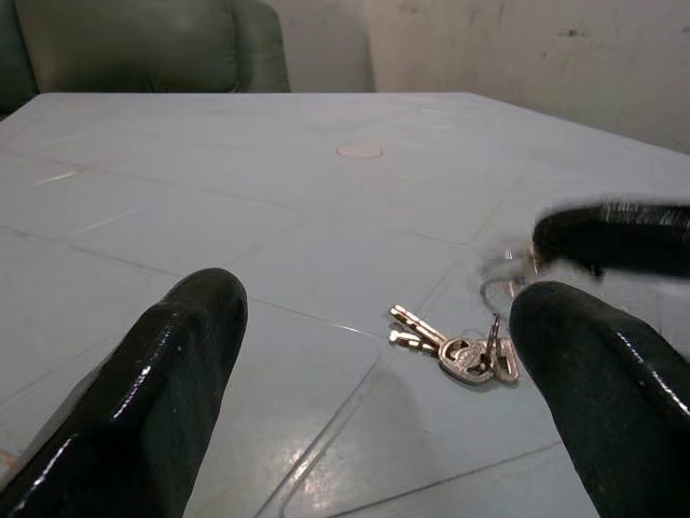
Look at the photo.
Query: How far is the keys located at x=464, y=350 from me, looking through this camera in m?
Result: 0.196 metres.
Query: From the camera, how far is the spot at pixel x=357, y=174 in m?
Result: 0.416 metres.
Query: Which is the more distant of the spot at pixel x=640, y=167 and the spot at pixel x=31, y=314?
Result: The spot at pixel x=640, y=167.
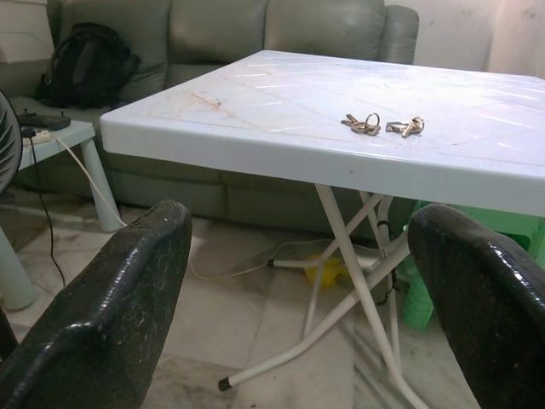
Query: How far is the keys located at x=371, y=129 from me, looking through this camera in m?
Result: 0.419 metres.
Query: From the camera, how far is the spot at pixel x=186, y=136 in m?
Result: 0.401 metres.
Query: Which is the more distant of the spot at pixel x=248, y=105 and the spot at pixel x=166, y=239?
Result: The spot at pixel x=248, y=105.
